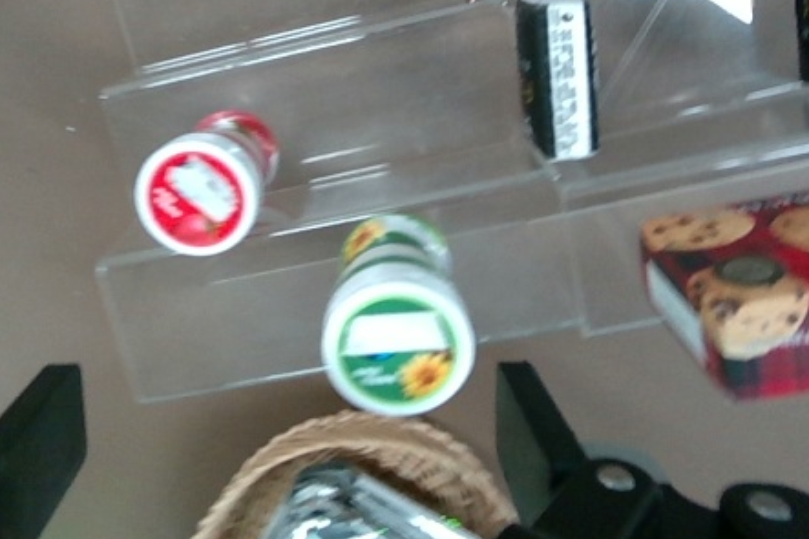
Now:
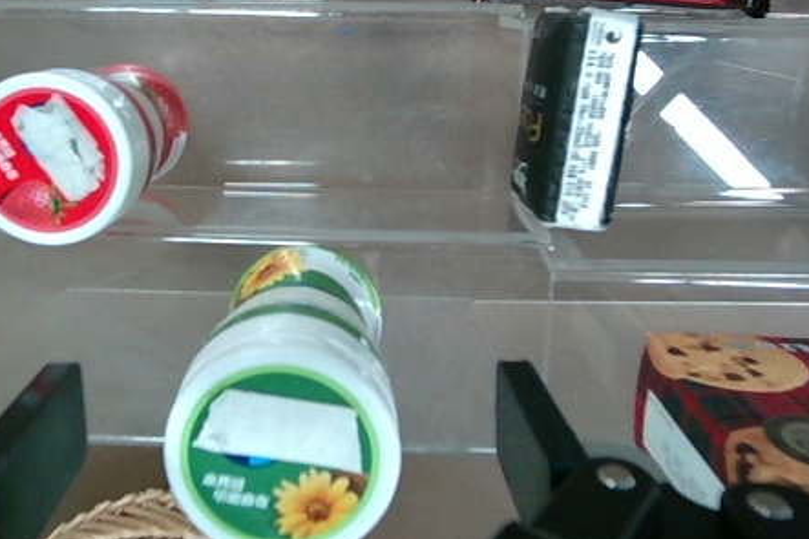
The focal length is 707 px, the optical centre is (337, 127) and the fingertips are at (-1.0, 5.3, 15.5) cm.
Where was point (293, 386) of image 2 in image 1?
[394, 306]
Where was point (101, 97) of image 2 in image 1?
[221, 148]
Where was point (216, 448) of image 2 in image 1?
[357, 353]
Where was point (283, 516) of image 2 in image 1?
[407, 384]
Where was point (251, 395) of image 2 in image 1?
[370, 317]
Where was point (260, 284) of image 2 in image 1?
[358, 248]
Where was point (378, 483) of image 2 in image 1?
[461, 353]
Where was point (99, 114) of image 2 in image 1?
[223, 160]
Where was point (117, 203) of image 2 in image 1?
[250, 216]
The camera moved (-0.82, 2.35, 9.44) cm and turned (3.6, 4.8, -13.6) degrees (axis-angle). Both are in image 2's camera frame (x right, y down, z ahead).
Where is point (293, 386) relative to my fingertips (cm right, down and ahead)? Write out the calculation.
In image 1: (394, 306)
Lens distortion: small
Without the rotation = (394, 306) rotated by (-3.6, -4.8, 13.6) degrees = (286, 355)
Shift in y = 355 - 386 = -31 px
Pixels from centre = 355 - 127 = 228 px
Depth = (focal length * move down - pixels from centre * move ahead) / shift = (707 * 2.35 - 228 * 9.44) / (-31) = (1661.45 - 2152.32) / (-31) = -490.87 / (-31) = 15.8 cm
Right of the camera = (x - centre x) * depth / focal length = (293 - 337) * 15.8 / 707 = -1.0 cm
Down from the camera = (y - centre y) * depth / focal length = (386 - 127) * 15.8 / 707 = 5.8 cm
From the fingertips = (right, down, depth) - fingertips = (-1.0, 5.8, 15.8) - (-1.0, 5.3, 15.5) = (0.0, 0.5, 0.3) cm
Between the fingers? yes
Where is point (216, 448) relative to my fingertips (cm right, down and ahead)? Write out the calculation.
In image 1: (357, 353)
Lens distortion: small
Without the rotation = (357, 353) rotated by (-3.6, -4.8, 13.6) degrees = (237, 395)
Shift in y = 395 - 448 = -53 px
Pixels from centre = 395 - 127 = 268 px
Depth = (focal length * move down - pixels from centre * move ahead) / shift = (707 * 2.35 - 268 * 9.44) / (-53) = (1661.45 - 2529.92) / (-53) = -868.47 / (-53) = 16.4 cm
Right of the camera = (x - centre x) * depth / focal length = (216 - 337) * 16.4 / 707 = -2.8 cm
Down from the camera = (y - centre y) * depth / focal length = (448 - 127) * 16.4 / 707 = 7.4 cm
From the fingertips = (right, down, depth) - fingertips = (-2.8, 7.4, 16.4) - (-1.0, 5.3, 15.5) = (-1.8, 2.1, 0.9) cm
Between the fingers? no
